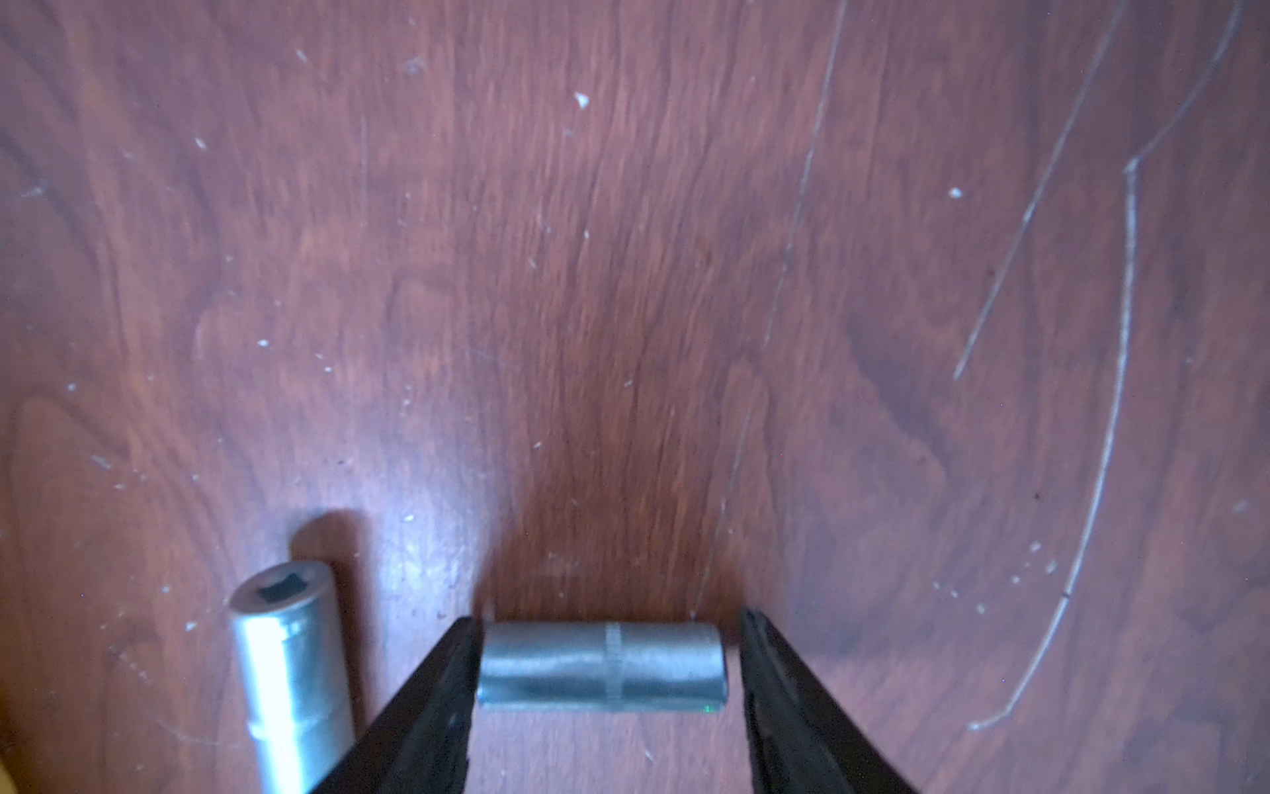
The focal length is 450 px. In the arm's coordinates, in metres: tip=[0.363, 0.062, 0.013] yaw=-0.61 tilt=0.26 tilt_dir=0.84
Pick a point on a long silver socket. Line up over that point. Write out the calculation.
Long silver socket: pixel (284, 607)
Spot straight below the gripper: (621, 646)
Error right in the image: about -0.063 m
Error up in the image: about 0.015 m
Image right, in the arm's axes = (cos(yaw), sin(yaw)) = (cos(-0.61), sin(-0.61)) = (0.820, -0.573)
Image up, in the arm's axes = (-sin(yaw), cos(yaw)) = (0.573, 0.820)
Move = error right * image right + error up * image up = -0.063 * (0.820, -0.573) + 0.015 * (0.573, 0.820) = (-0.043, 0.048) m
Target = tip + move = (0.363, 0.062) + (-0.043, 0.048) = (0.320, 0.110) m
Length of the move = sqrt((-0.043)^2 + 0.048^2) = 0.064 m
Lined up before the move (within 0.02 m)? 0.064 >= 0.02, so no
